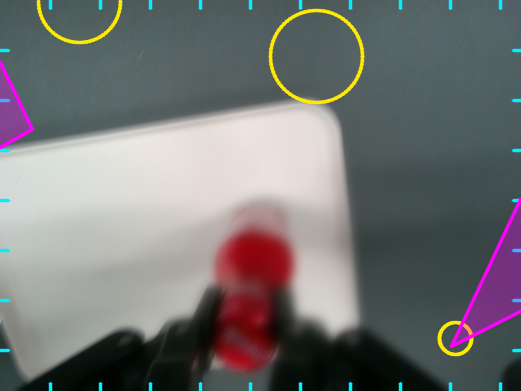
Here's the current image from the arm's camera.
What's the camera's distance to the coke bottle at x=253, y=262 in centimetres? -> 17.4
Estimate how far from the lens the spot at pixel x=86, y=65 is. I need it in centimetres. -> 29.1
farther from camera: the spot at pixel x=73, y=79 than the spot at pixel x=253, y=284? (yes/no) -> Yes
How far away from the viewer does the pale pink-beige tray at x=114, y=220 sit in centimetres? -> 32.0
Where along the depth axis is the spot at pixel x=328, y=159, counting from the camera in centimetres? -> 30.9
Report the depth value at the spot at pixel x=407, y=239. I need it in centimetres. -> 32.9
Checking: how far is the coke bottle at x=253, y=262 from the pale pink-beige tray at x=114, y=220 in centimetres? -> 20.9
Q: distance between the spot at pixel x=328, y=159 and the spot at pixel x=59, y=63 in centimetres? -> 27.0
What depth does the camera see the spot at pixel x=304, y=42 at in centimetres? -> 28.8
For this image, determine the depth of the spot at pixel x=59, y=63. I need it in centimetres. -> 29.0
